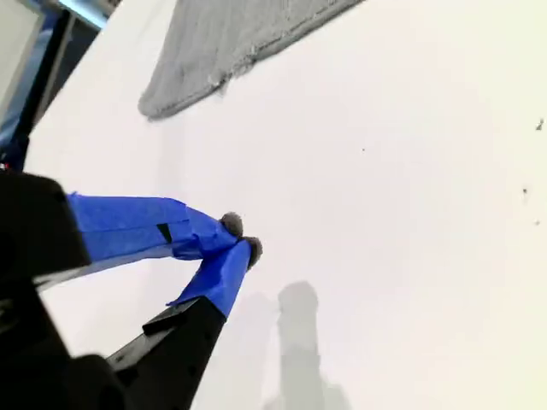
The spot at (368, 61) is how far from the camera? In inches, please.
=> 6.9
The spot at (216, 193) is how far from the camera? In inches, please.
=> 9.1
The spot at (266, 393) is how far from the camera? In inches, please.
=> 6.3
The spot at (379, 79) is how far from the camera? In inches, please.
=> 6.6
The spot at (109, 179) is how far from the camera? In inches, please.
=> 14.4
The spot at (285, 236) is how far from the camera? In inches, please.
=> 7.0
